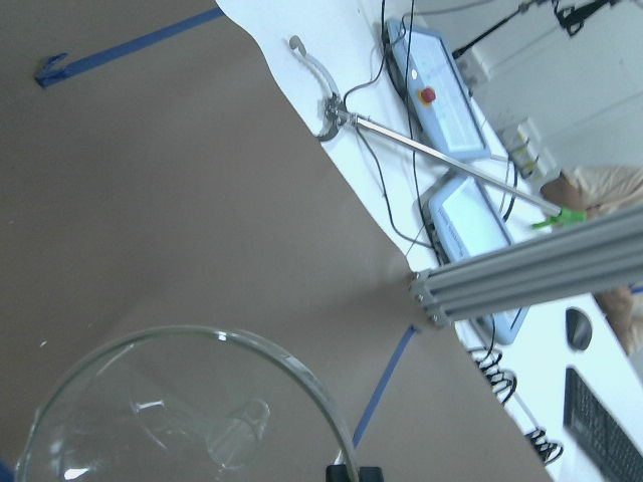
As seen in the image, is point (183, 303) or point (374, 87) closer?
point (183, 303)

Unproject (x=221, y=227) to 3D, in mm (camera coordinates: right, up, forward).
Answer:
(-88, 14, 409)

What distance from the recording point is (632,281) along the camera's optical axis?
0.398 metres

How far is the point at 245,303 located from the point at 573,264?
0.298 metres

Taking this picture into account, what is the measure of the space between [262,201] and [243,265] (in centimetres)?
7.1

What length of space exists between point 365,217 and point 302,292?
0.139 meters

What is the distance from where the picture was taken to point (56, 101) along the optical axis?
34.7cm

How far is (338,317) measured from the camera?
0.465 metres

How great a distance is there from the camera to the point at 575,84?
205.5 centimetres

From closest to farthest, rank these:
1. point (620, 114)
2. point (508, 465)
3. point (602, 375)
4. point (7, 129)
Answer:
point (7, 129) → point (508, 465) → point (602, 375) → point (620, 114)

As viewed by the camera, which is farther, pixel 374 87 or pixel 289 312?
pixel 374 87

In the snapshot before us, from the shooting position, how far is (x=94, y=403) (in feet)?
0.728

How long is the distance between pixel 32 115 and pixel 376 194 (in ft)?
1.645

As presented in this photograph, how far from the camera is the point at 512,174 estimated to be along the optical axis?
111.1 centimetres

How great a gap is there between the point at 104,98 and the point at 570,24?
1.058 m

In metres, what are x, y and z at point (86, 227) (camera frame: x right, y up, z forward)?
(-0.168, 0.011, 0.334)

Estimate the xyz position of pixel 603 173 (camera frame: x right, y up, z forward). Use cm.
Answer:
(86.8, 21.5, 143.3)

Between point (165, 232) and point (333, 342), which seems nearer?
point (165, 232)

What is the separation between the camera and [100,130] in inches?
14.29

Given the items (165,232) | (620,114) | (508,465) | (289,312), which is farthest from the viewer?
(620,114)

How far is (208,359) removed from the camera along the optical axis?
0.256 metres

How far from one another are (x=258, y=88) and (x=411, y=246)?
1.249 ft

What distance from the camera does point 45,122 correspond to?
33.7 cm
